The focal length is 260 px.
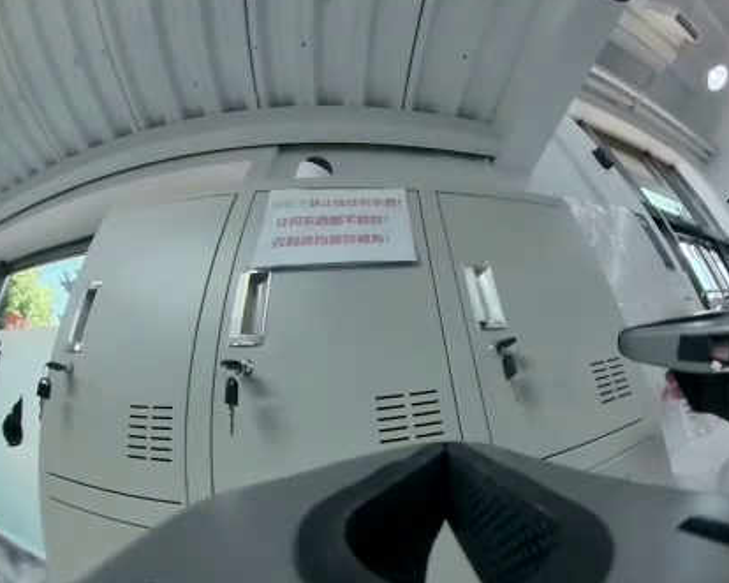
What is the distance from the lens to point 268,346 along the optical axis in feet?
0.973

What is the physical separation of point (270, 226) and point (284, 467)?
30.3cm

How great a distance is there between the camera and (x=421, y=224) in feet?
1.258

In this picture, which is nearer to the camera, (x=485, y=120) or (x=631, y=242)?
(x=631, y=242)

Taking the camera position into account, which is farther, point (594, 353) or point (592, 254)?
point (592, 254)

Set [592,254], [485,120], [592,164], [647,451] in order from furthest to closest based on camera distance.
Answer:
[592,164], [485,120], [592,254], [647,451]

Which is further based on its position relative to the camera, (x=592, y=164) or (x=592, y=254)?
(x=592, y=164)

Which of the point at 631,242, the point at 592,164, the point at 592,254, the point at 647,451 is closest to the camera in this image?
the point at 647,451

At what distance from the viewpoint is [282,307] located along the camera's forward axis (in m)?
0.320

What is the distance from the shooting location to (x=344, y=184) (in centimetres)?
42.9

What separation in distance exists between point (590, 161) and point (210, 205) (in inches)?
87.73

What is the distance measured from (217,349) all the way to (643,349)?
40.5cm

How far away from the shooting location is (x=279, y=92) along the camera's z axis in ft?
3.884

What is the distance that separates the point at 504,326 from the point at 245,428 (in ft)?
1.039

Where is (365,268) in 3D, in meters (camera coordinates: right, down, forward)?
(0.001, -0.029, 0.345)

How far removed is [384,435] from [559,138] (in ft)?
7.558

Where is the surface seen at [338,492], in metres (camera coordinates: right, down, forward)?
(-0.010, 0.057, 0.067)

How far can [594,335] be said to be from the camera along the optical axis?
28.4 centimetres

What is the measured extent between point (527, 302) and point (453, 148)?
46.40 inches

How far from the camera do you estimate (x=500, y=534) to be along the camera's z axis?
55 millimetres

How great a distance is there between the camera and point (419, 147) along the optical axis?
4.008 ft

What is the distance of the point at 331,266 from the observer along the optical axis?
348 mm

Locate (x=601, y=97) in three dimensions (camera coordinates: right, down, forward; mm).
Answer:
(2987, -2838, 2280)
